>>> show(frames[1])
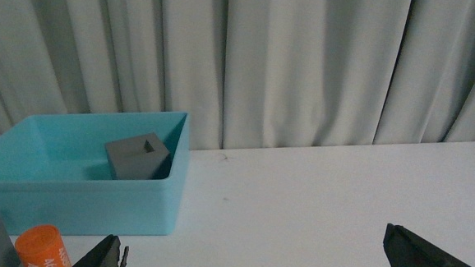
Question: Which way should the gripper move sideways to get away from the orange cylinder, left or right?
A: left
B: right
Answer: B

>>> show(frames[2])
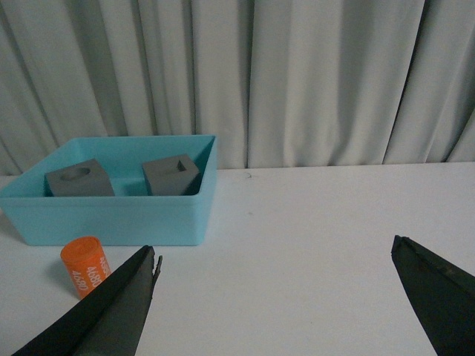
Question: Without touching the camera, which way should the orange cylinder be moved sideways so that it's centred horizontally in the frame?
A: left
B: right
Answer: B

